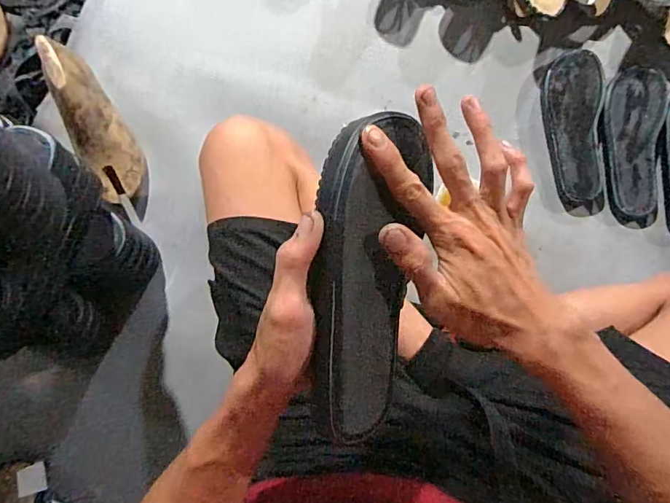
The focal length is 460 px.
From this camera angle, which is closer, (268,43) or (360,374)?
(360,374)

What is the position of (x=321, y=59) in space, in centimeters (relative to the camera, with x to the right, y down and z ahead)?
(-2.0, -29.5, 71.3)

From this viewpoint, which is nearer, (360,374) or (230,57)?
(360,374)

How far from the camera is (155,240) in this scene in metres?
0.709

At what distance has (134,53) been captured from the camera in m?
0.720

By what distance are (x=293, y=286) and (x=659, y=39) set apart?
0.725m

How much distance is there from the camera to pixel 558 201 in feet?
2.243

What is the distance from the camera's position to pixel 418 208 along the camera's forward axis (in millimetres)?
315

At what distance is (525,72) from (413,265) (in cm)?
54.6

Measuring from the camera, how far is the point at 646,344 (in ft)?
1.670

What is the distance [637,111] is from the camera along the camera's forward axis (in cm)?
66.0

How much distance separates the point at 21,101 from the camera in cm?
70.1

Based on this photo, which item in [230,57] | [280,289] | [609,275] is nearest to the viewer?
[280,289]

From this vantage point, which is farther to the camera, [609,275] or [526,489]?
[609,275]

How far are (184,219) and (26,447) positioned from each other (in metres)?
0.362

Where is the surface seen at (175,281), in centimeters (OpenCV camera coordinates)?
(-23.6, 4.4, 71.1)

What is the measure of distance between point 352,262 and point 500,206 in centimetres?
11.9

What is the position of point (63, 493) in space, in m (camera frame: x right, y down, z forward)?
(-0.356, 0.319, 0.641)

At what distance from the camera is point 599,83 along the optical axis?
0.675m

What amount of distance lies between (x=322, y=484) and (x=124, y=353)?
41.1 cm

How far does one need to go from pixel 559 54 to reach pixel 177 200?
623 mm

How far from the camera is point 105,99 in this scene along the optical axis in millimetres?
698

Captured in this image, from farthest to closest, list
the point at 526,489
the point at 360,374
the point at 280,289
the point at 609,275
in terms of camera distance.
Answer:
the point at 609,275, the point at 526,489, the point at 360,374, the point at 280,289
